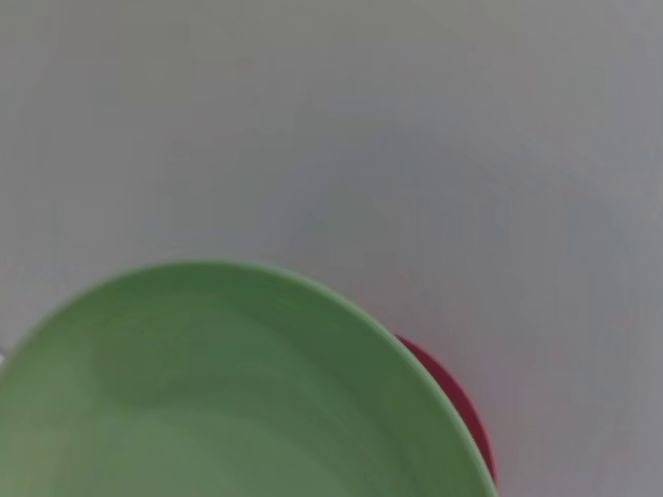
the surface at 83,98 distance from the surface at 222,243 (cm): 10.8
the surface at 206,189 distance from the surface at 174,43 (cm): 8.0
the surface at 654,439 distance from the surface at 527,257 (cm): 12.3
